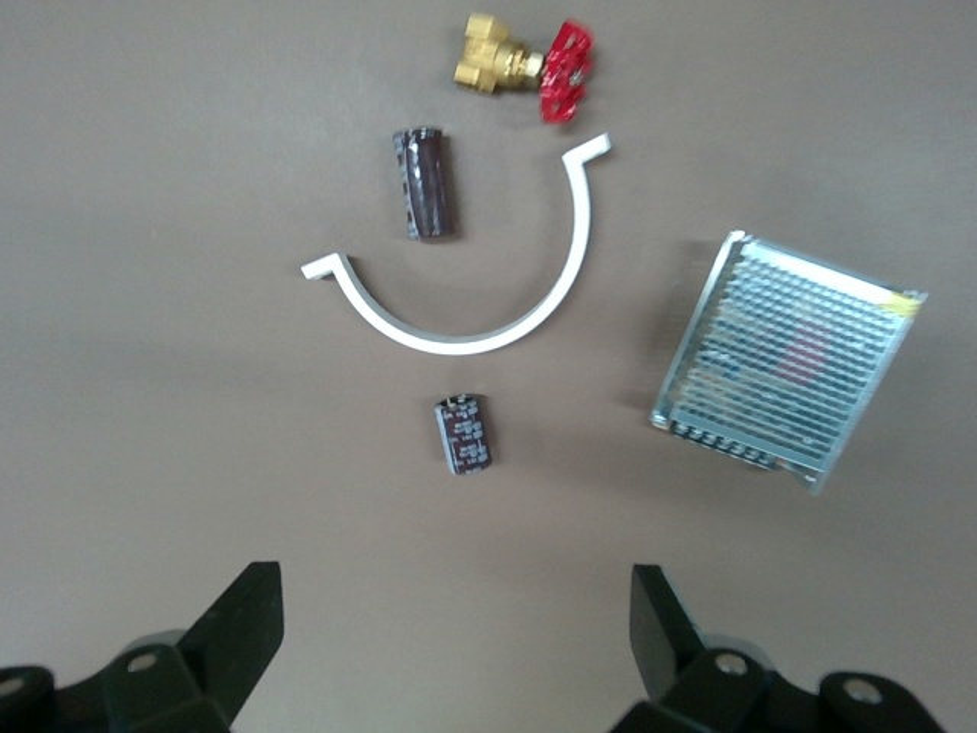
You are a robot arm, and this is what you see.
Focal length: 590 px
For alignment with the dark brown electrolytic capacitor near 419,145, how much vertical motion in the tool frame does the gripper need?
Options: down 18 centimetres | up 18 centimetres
up 18 centimetres
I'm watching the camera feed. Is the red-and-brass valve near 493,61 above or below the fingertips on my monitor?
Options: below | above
above
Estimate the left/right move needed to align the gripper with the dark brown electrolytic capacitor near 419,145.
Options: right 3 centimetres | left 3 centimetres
left 3 centimetres
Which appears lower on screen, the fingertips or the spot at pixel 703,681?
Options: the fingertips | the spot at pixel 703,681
the spot at pixel 703,681
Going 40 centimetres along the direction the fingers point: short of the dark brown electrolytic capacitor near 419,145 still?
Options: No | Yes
No
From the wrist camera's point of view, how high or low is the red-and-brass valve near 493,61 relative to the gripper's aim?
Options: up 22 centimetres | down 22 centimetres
up 22 centimetres
